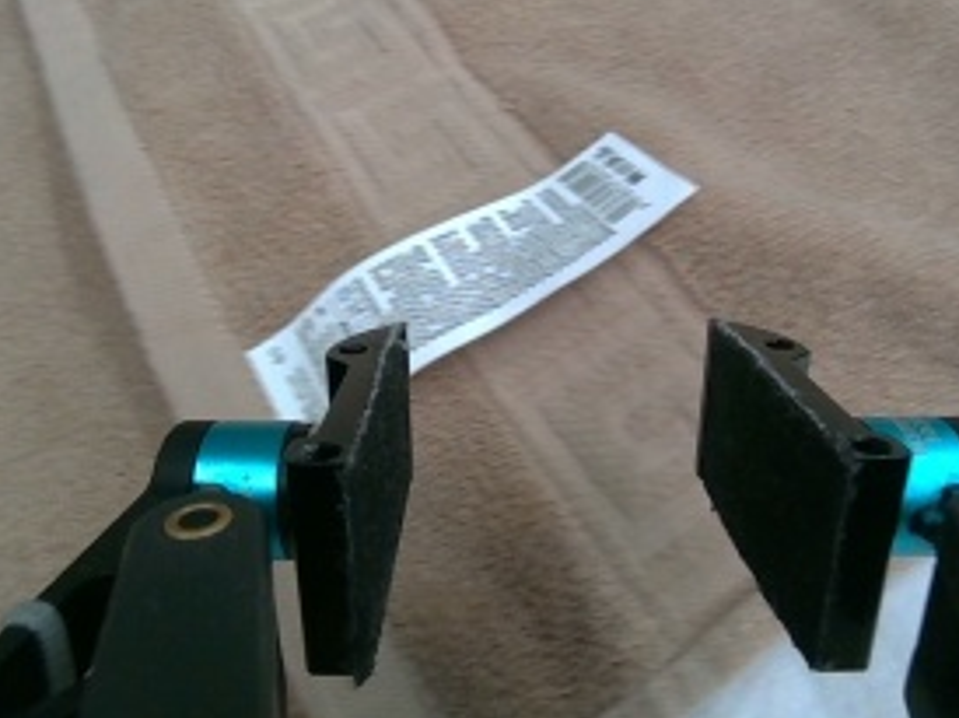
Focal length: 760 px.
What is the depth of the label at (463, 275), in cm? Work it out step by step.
Real size ≈ 10.5 cm
Edges: (264, 385), (663, 166)
Apparent size = √((663 − 264)² + (385 − 166)²) = 455 px
Depth = focal length × real size / apparent size = 760 × 10.5 / 455 = 17.5 cm
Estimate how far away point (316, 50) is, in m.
0.21
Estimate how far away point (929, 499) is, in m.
0.07
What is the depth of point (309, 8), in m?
0.22
